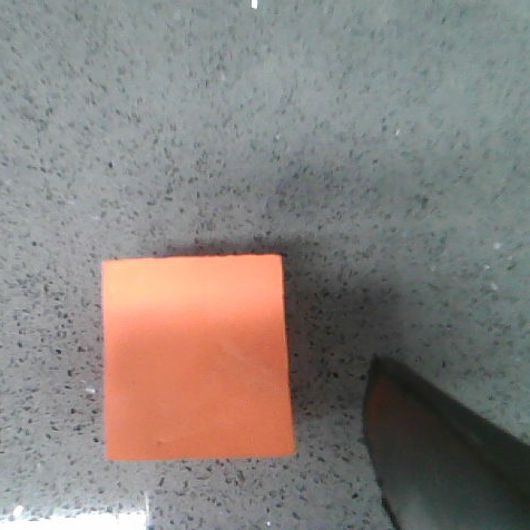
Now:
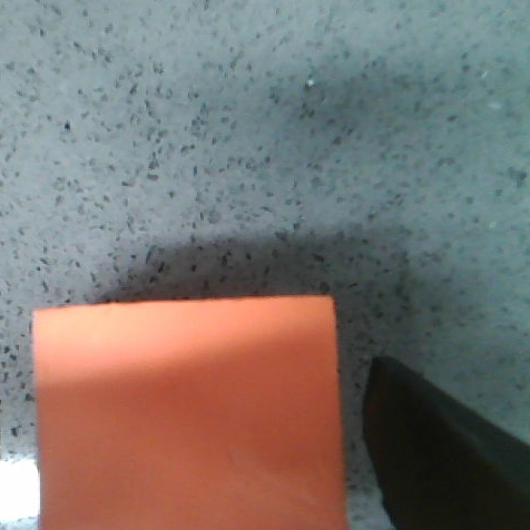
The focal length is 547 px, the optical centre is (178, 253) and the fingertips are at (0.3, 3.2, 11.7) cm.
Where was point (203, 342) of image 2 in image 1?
[203, 281]
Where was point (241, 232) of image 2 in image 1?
[229, 236]
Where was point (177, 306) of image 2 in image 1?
[188, 260]
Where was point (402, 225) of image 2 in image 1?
[342, 233]
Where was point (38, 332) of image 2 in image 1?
[104, 275]
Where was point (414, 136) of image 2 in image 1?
[349, 173]
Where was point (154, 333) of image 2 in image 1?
[174, 276]
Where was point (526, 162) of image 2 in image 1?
[427, 190]
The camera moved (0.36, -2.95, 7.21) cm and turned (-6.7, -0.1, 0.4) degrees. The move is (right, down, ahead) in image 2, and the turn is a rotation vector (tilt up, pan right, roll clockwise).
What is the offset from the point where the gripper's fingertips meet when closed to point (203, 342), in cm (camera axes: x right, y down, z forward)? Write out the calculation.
In image 1: (203, 281)
Lens distortion: small
Without the rotation = (203, 281) rotated by (6.7, 0.1, -0.4) degrees = (204, 217)
Shift in y = 217 - 342 = -125 px
Pixels from centre = 217 - 253 = -36 px
Depth = (focal length * move down - pixels from centre * move ahead) / shift = (547 * (-2.95) - (-36) * 7.21) / (-125) = (-1613.65 - (-259.56)) / (-125) = -1354.09 / (-125) = 10.8 cm
Right of the camera = (x - centre x) * depth / focal length = (203 - 178) * 10.8 / 547 = 0.5 cm
Down from the camera = (y - centre y) * depth / focal length = (342 - 253) * 10.8 / 547 = 1.8 cm
From the fingertips = (right, down, depth) - fingertips = (0.5, 1.8, 10.8) - (0.3, 3.2, 11.7) = (0.2, -1.4, -0.9) cm
Would closing now pinch that exact spot? maybe
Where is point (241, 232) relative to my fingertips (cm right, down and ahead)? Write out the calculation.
In image 1: (229, 236)
Lens distortion: small
Without the rotation = (229, 236) rotated by (6.7, 0.1, -0.4) degrees = (230, 171)
Shift in y = 171 - 232 = -61 px
Pixels from centre = 171 - 253 = -82 px
Depth = (focal length * move down - pixels from centre * move ahead) / shift = (547 * (-2.95) - (-82) * 7.21) / (-61) = (-1613.65 - (-591.22)) / (-61) = -1022.43 / (-61) = 16.8 cm
Right of the camera = (x - centre x) * depth / focal length = (241 - 178) * 16.8 / 547 = 1.9 cm
Down from the camera = (y - centre y) * depth / focal length = (232 - 253) * 16.8 / 547 = -0.6 cm
From the fingertips = (right, down, depth) - fingertips = (1.9, -0.6, 16.8) - (0.3, 3.2, 11.7) = (1.6, -3.8, 5.1) cm
Would closing now pinch that exact spot? no
